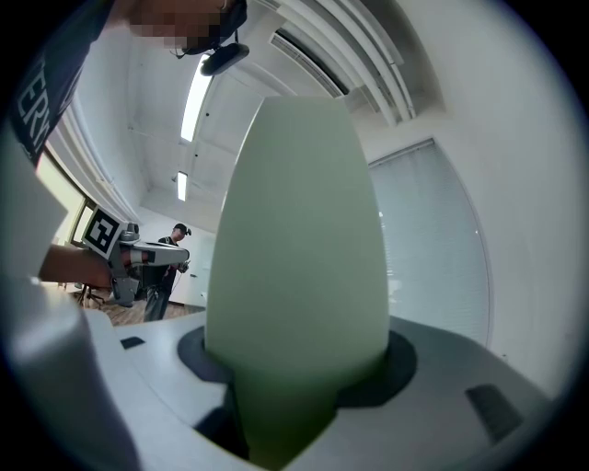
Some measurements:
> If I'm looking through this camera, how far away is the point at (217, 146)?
The camera sees the point at (217, 146) at a depth of 94.3 in.
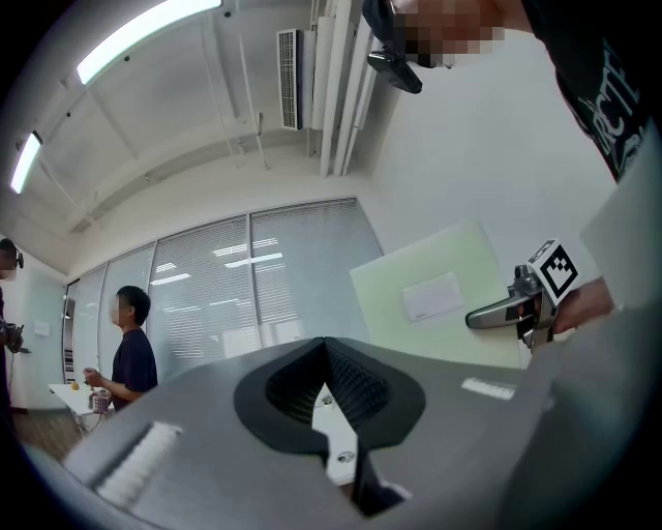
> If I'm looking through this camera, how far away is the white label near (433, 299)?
The camera sees the white label near (433, 299) at a depth of 9.4 in.
